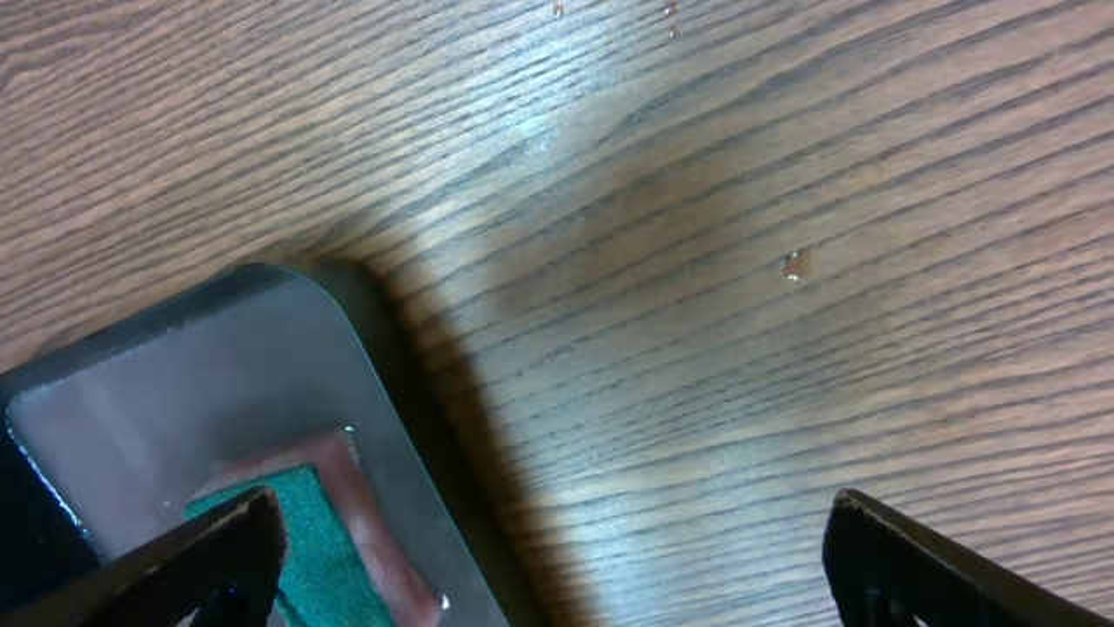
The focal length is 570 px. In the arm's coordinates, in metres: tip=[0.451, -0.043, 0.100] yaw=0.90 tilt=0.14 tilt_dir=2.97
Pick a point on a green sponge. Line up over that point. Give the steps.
Green sponge: at (326, 598)
Spot straight below the gripper: (574, 321)
Gap right in the image ≈ -0.088 m
Gap up in the image ≈ -0.101 m
Image right, in the arm's axes = (cos(yaw), sin(yaw)) = (cos(0.90), sin(0.90)) = (0.622, 0.783)
Image up, in the arm's axes = (-sin(yaw), cos(yaw)) = (-0.783, 0.622)
Move = gap right × image right + gap up × image up = -0.088 × (0.622, 0.783) + (-0.101) × (-0.783, 0.622) = (0.024, -0.132) m
Target = tip + move = (0.451, -0.043) + (0.024, -0.132) = (0.475, -0.175) m
Length of the move = √(0.024² + (-0.132)²) = 0.134 m
Lined up before moving (within 0.02 m)? 0.134 ≥ 0.02, so no
